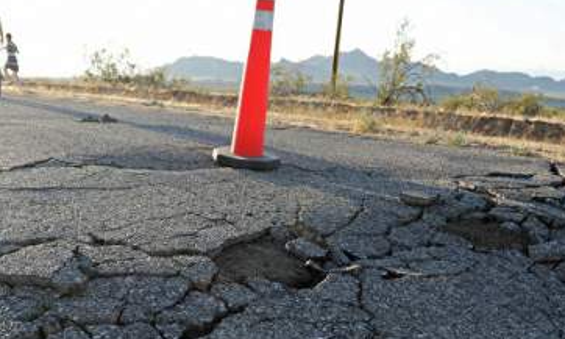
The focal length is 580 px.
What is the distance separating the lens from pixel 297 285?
7.92 ft

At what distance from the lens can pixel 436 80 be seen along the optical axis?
15168 mm

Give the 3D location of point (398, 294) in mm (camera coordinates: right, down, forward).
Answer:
(464, 505, 2354)

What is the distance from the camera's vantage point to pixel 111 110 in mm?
8683

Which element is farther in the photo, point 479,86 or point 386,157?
point 479,86

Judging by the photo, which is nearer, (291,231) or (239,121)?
(291,231)

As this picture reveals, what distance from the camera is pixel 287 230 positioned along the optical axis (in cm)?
294

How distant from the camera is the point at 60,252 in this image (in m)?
2.32

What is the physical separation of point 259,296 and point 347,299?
13.4 inches

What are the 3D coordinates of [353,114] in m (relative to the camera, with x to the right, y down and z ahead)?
(1.25, -0.95, 10.81)

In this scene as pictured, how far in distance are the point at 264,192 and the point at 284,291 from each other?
52.9 inches

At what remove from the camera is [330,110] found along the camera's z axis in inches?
451

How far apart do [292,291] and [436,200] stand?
1.66 metres

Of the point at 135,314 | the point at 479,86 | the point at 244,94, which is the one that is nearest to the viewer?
the point at 135,314

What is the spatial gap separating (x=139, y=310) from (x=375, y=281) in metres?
1.00

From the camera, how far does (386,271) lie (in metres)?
2.58

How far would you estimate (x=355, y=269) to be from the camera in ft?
8.34

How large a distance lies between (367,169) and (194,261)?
2.60m

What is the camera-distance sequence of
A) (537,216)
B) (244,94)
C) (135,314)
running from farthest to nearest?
(244,94), (537,216), (135,314)

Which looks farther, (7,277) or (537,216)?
(537,216)

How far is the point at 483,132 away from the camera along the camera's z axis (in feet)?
30.0

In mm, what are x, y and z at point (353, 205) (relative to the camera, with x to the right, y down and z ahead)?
(413, 218, 3487)

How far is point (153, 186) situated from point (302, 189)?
3.07 ft
